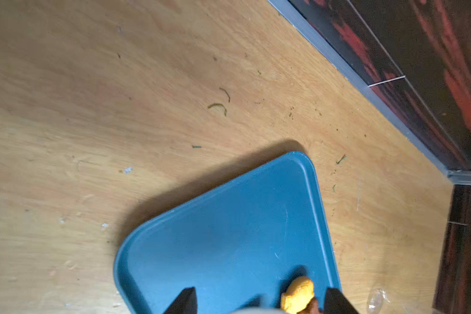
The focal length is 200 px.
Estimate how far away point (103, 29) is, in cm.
14.3
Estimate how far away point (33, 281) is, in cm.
13.2
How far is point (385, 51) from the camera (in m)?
0.270
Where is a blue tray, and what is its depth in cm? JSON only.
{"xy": [246, 237], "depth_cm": 21.7}
